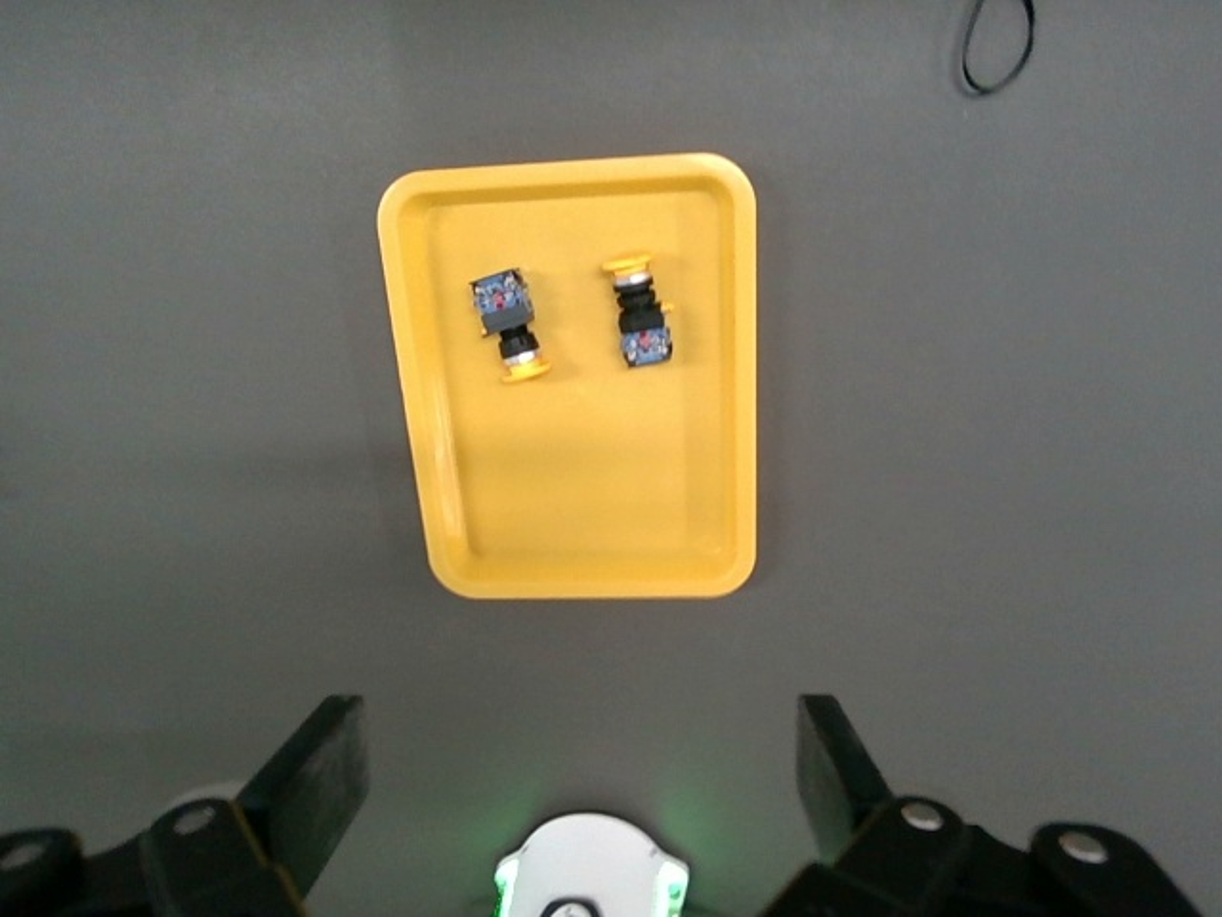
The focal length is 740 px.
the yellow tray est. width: 26.5 centimeters
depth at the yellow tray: 60.2 centimeters
